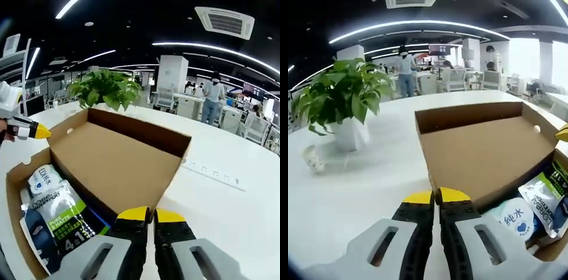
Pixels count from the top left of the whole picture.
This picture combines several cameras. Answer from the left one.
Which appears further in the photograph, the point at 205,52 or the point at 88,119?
the point at 205,52

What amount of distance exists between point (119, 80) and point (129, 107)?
536 millimetres

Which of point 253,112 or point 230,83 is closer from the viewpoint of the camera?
point 253,112

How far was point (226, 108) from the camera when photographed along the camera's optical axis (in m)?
2.316

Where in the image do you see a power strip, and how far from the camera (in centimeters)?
[215, 172], 33.4 centimeters

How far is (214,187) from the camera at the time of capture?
27.6cm

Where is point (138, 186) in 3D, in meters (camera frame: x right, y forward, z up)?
(-0.003, 0.162, -0.065)

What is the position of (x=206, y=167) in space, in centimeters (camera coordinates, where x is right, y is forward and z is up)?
(21.8, 35.8, -8.7)

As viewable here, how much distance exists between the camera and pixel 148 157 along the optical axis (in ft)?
0.683

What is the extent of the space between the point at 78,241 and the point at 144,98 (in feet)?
17.252

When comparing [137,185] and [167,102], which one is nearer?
[137,185]

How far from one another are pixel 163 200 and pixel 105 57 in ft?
21.602

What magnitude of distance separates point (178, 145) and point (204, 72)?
6.755m

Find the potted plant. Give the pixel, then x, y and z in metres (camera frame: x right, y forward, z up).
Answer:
[106, 87], at (-0.161, 0.521, 0.243)

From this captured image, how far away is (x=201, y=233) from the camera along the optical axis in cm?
16.5

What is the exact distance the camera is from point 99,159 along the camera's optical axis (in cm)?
21.0

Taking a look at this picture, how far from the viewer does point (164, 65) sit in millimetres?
4689

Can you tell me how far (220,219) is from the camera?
18.6cm

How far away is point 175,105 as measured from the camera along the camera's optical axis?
3060 mm
